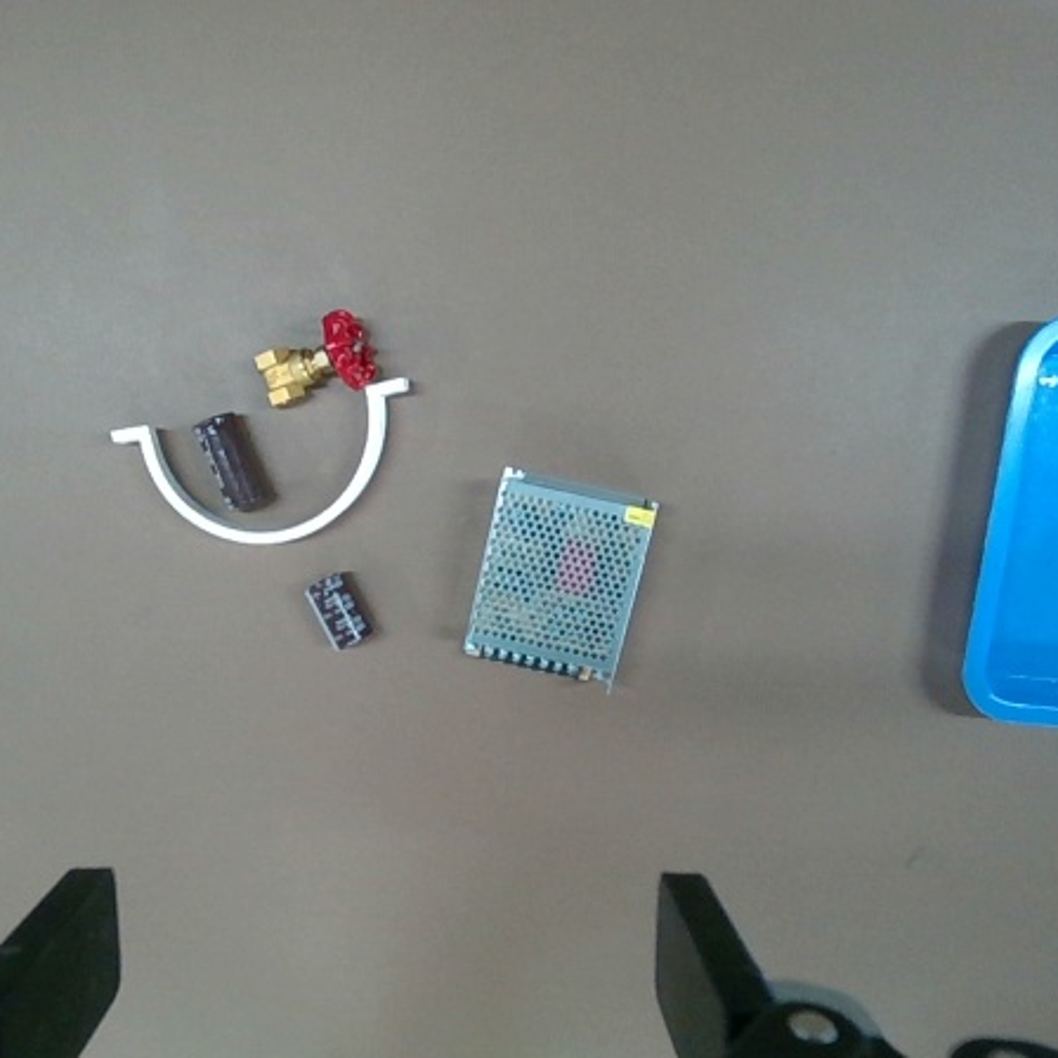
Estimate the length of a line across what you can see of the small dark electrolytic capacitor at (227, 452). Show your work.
True size ≈ 6.4 cm
Edge pixels: (213, 416), (250, 508)
Size in pixels = sqrt((250 - 213)^2 + (508 - 416)^2) = 99 px
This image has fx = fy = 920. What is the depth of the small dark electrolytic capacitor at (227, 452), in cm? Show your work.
Distance from the camera = focal length * true size / size in pixels = 920 * 6.4 / 99 = 59.5 cm
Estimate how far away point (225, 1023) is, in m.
0.692
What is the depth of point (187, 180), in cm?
59.4
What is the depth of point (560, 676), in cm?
63.7
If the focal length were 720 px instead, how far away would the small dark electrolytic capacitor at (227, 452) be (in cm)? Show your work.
Distance from the camera = focal length * true size / size in pixels = 720 * 6.4 / 99 = 46.5 cm
